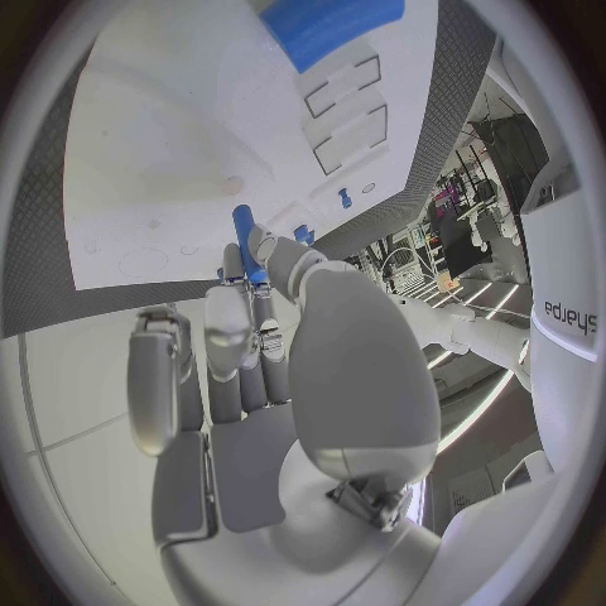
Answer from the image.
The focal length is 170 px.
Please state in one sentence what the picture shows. A grey robotic hand holds a blue cylindrical piece over a white surface on which other blue pieces are lying.
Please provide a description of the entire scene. A wide-angle view shows a grey and white robotic hand reaching towards a white board with outlined shapes and several blue pieces on it. The board rests on a dark textured surface. A cluttered indoor workspace with bright strips of light is visible in the background on the right.
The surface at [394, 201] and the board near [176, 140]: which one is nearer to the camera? board near [176, 140]
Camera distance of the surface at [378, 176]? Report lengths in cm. 20.1
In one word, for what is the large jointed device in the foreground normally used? Grasping
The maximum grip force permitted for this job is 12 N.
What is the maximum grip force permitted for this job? The maximum permitted grip force is 12 N.
